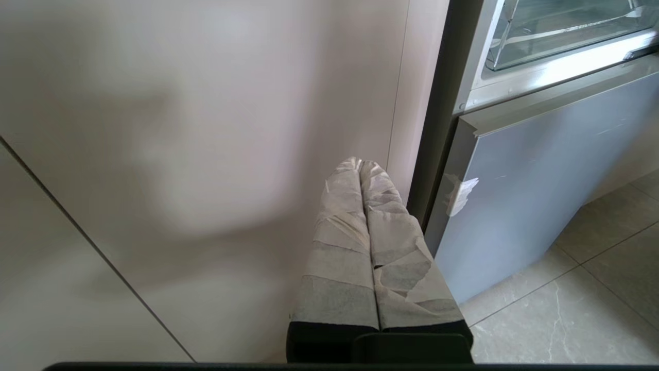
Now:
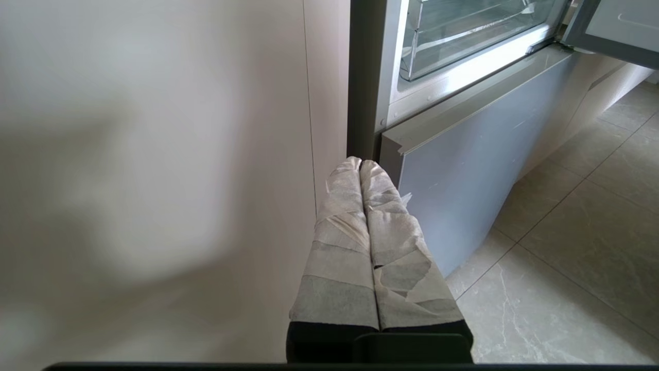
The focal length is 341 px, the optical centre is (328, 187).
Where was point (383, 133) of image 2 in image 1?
[460, 116]
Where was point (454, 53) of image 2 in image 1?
[545, 49]
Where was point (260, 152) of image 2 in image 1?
[349, 115]
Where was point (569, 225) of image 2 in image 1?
[646, 258]
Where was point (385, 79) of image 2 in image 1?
[471, 66]
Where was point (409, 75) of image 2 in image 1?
[494, 65]
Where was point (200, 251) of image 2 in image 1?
[284, 195]
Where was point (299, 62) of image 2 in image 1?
[398, 38]
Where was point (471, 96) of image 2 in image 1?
[554, 94]
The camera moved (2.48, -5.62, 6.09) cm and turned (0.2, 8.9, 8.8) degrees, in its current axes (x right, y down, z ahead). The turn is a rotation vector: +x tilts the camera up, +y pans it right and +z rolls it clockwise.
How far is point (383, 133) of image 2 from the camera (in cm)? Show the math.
Match in image 1: (460, 116)
Lens distortion: small
With the camera's turn undone = (460, 116) rotated by (-0.2, -8.9, -8.8) degrees = (391, 106)
Parallax in y = 106 − 133 = -27 px
Pixels from centre = 106 − 187 = -81 px
Depth = (focal length × move down − pixels from centre × move ahead) ÷ parallax = (341 × (-5.62) − (-81) × 6.09) ÷ (-27) = (-1916.42 − (-493.29)) ÷ (-27) = -1423.13 ÷ (-27) = 52.7 cm
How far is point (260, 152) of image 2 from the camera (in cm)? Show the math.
Match in image 1: (349, 115)
Lens distortion: small
With the camera's turn undone = (349, 115) rotated by (-0.2, -8.9, -8.8) degrees = (285, 118)
Parallax in y = 118 − 152 = -34 px
Pixels from centre = 118 − 187 = -69 px
Depth = (focal length × move down − pixels from centre × move ahead) ÷ parallax = (341 × (-5.62) − (-69) × 6.09) ÷ (-34) = (-1916.42 − (-420.21)) ÷ (-34) = -1496.21 ÷ (-34) = 44.0 cm
